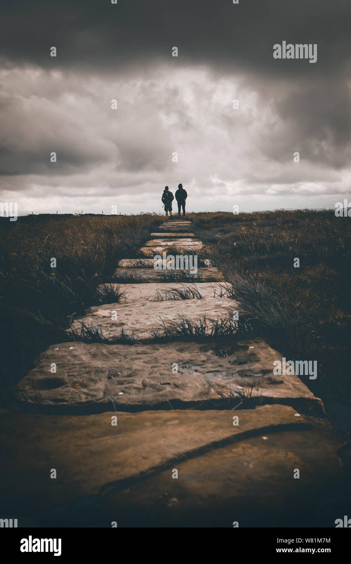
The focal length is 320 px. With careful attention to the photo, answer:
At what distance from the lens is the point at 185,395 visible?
147cm

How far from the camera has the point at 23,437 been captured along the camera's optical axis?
123 cm

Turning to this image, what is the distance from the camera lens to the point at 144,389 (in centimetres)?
154

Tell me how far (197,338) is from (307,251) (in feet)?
11.7

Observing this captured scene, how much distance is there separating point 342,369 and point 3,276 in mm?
2924

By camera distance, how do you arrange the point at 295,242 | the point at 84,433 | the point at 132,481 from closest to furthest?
1. the point at 132,481
2. the point at 84,433
3. the point at 295,242

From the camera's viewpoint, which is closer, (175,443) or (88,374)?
(175,443)

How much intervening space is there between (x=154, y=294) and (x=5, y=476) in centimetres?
216

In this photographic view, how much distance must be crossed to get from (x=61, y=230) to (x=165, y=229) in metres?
2.98

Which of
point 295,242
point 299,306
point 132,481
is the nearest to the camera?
point 132,481

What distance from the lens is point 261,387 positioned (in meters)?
1.53

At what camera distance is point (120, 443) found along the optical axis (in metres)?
1.17

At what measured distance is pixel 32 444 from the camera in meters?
1.19

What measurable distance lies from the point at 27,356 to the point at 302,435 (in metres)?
1.56

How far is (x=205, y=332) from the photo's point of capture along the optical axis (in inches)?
83.4

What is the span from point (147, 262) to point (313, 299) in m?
2.28

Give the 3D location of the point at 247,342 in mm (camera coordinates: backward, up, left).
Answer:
(-2035, -381, -458)

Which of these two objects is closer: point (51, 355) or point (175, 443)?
point (175, 443)

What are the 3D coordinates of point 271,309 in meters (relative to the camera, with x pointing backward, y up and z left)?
(-2.30, -0.20, -0.69)

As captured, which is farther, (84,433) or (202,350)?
(202,350)

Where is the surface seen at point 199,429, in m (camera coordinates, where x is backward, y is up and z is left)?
(-1.25, -0.57, -0.09)

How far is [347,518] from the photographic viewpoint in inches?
36.1

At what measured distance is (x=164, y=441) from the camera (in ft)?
3.84
